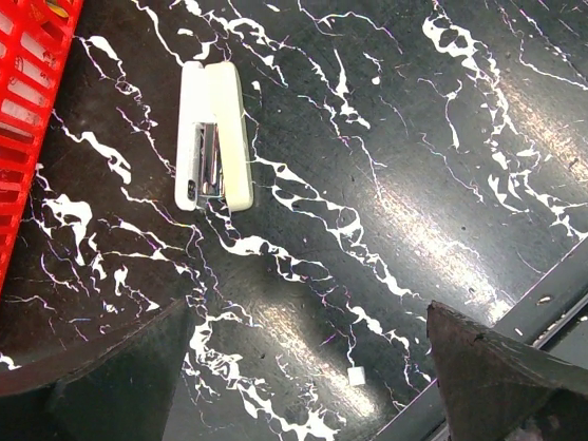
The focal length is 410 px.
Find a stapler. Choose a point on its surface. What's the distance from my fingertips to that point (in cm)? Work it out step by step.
Where the fingertips would meet: at (305, 310), depth ≈ 14.9 cm
Stapler: at (211, 158), depth ≈ 29.1 cm
Forward = object depth − fingertip depth = 29.1 − 14.9 = 14.2 cm
Right of the fingertips ≈ -6.8 cm
Down from the fingertips ≈ -8.9 cm
Distance = √(forward² + right² + down²) = √(14.2² + (-6.8)² + (-8.9)²) = 18.1 cm
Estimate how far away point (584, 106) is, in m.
0.306
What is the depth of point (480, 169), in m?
0.310
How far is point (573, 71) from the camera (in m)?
0.305
